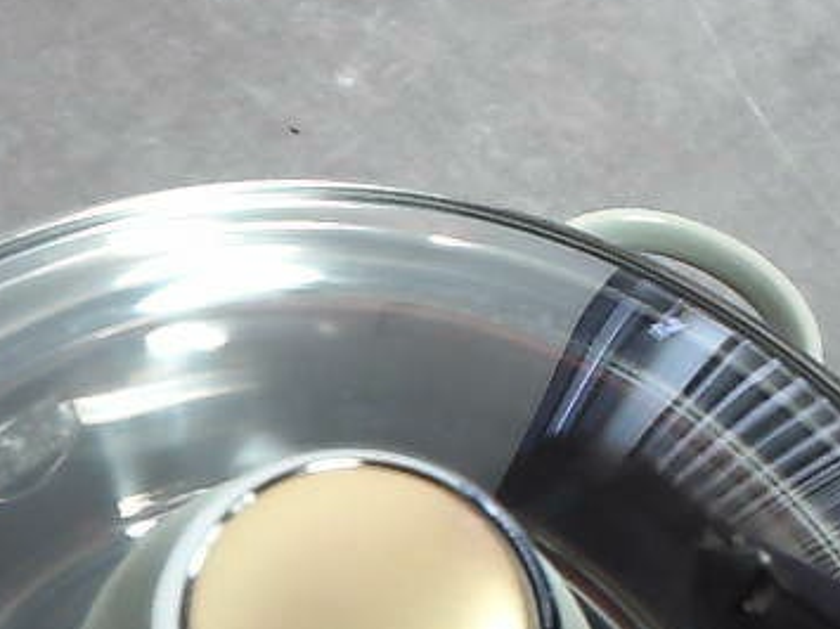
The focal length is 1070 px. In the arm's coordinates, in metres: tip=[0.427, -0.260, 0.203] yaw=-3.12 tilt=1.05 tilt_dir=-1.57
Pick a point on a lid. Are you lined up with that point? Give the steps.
Lid: pixel (39, 400)
Spot straight below the gripper: (336, 561)
Error right in the picture ≈ -0.057 m
Error up in the picture ≈ 0.062 m
Picture right, in the arm's axes = (cos(yaw), sin(yaw)) = (cos(-3.12), sin(-3.12)) = (-1.000, -0.022)
Picture up, in the arm's axes = (-sin(yaw), cos(yaw)) = (0.022, -1.000)
Move = error right × picture right + error up × picture up = -0.057 × (-1.000, -0.022) + 0.062 × (0.022, -1.000) = (0.058, -0.061) m
Goal = tip + move = (0.427, -0.260) + (0.058, -0.061) = (0.485, -0.321) m
Length of the move = √(0.058² + (-0.061)²) = 0.084 m
Lined up (within 0.02 m)? 0.084 ≥ 0.02, so no
